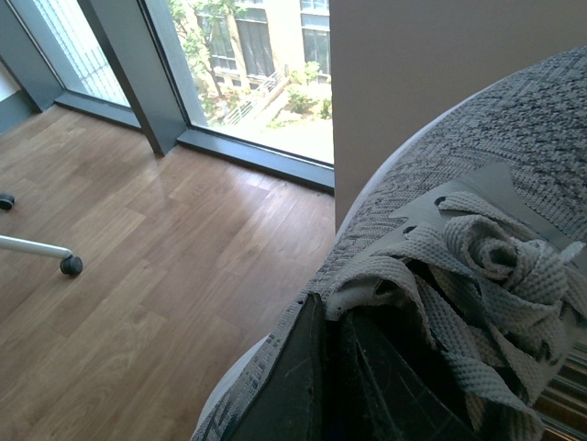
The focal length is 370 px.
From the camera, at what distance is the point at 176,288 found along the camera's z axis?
1009 millimetres

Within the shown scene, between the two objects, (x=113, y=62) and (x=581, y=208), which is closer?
(x=581, y=208)

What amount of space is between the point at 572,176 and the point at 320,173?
1.094 meters

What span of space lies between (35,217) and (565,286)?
60.97 inches

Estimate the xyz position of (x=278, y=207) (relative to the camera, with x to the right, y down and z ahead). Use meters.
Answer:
(-0.048, -0.056, 1.165)

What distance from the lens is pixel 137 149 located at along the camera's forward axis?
1488 millimetres

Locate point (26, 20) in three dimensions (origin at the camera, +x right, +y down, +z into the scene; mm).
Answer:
(-1158, -883, 1574)

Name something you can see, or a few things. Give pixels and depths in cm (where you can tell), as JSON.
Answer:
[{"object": "caster", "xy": [69, 265], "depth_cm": 106.7}, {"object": "pale wall panel", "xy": [440, 55], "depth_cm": 41.3}, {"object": "floor-to-ceiling window", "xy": [239, 64]}]

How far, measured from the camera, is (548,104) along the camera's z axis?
0.123m

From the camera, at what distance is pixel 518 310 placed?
0.265 feet

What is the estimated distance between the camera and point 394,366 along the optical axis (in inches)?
2.71

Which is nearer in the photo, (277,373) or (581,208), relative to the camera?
(277,373)

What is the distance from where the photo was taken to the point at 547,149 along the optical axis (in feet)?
0.370

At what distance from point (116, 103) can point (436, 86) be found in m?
1.665

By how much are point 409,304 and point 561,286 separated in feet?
0.107

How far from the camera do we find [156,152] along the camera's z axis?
1452mm

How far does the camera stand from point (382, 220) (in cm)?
11.9

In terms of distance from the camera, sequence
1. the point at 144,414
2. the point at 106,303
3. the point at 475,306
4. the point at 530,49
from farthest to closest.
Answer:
the point at 106,303, the point at 144,414, the point at 530,49, the point at 475,306
